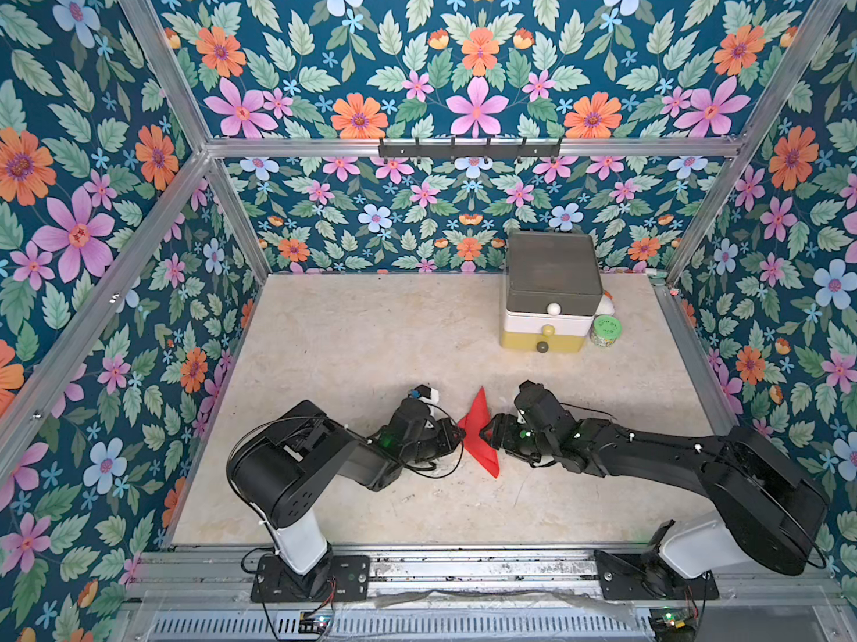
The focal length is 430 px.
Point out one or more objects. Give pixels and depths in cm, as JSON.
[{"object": "white orange object behind cabinet", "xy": [607, 305], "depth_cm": 109.5}, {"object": "small three-drawer cabinet", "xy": [553, 287], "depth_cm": 91.8}, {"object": "black hook rail", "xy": [417, 150], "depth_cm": 94.6}, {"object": "green lidded jar", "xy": [606, 330], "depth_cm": 104.5}]
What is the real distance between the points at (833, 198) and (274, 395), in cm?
117.4
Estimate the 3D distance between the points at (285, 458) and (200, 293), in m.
0.64
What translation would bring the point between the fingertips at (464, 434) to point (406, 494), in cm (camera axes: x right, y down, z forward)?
-11.8, 9.7, -7.3
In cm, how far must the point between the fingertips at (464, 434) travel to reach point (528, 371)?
22.7
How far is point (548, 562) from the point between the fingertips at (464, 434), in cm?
28.3
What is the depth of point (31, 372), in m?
0.57
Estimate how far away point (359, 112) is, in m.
0.90
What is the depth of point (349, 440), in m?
0.52
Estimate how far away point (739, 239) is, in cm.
99.2
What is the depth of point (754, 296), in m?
0.94
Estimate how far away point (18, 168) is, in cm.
56.6
